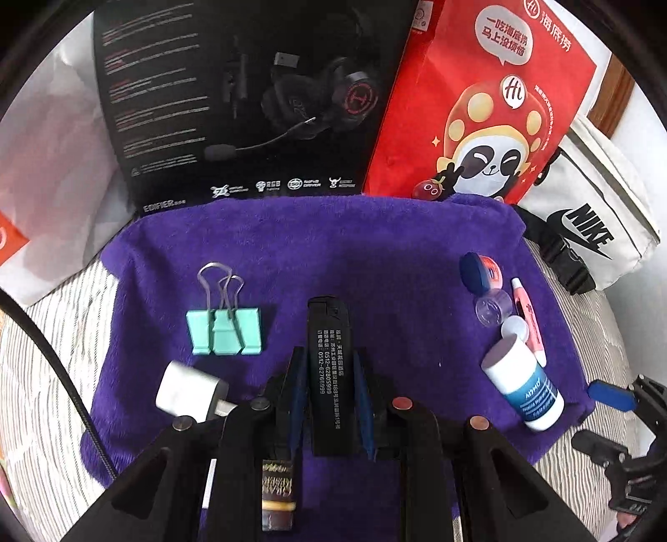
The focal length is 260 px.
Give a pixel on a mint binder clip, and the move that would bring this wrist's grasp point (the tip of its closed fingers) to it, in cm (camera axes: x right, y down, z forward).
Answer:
(225, 325), offset (-5.7, -1.5, 0.1)

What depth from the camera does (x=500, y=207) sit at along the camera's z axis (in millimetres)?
204

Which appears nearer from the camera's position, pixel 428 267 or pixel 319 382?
pixel 319 382

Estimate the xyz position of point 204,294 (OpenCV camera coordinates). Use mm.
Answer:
(-81, 3, 152)

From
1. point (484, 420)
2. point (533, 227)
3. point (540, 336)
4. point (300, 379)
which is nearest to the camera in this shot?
point (484, 420)

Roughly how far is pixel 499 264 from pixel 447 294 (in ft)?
0.276

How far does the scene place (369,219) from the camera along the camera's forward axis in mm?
182

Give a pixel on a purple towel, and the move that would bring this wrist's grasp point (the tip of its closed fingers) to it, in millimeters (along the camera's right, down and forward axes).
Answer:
(333, 249), offset (3, -63, 53)

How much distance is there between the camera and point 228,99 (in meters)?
0.123

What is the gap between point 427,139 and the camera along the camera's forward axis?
169 millimetres

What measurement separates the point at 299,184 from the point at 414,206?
9.6cm

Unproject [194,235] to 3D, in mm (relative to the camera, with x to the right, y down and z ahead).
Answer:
(-89, -36, 149)

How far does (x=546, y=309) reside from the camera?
6.77 inches

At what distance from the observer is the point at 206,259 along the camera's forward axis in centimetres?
15.7

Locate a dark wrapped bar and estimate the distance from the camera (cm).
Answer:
(278, 496), 9.4 cm

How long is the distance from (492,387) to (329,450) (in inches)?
5.13

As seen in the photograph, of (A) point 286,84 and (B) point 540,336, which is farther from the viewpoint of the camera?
(B) point 540,336

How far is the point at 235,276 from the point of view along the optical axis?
0.537 ft

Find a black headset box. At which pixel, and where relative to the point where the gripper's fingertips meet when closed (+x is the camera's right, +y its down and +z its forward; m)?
[249,104], offset (-0.052, -0.157, 0.000)

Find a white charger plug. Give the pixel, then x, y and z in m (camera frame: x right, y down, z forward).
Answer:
[187,390], at (-0.067, 0.047, 0.101)

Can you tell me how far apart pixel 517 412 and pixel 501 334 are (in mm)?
62

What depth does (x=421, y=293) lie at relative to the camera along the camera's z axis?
0.596 feet

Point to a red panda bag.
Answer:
(479, 96)
